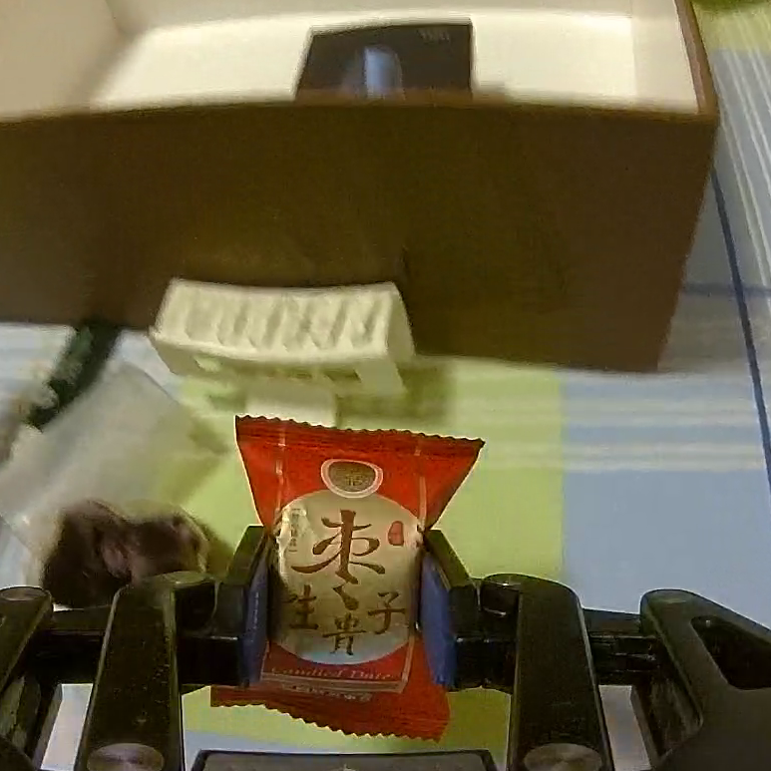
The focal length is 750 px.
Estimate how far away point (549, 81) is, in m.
0.351
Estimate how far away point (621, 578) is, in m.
0.217
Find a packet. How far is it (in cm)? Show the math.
Location: (347, 505)
Endpoints: (329, 726), (359, 430)
Size in pixels = √((359 - 329)² + (726 - 430)²) = 298 px
Actual size ≈ 5.5 cm
Depth = focal length · actual size / size in pixels = 750 · 5.5 / 298 = 13.8 cm
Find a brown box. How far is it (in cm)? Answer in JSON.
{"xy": [93, 131], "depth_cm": 20.9}
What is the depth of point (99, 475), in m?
0.243
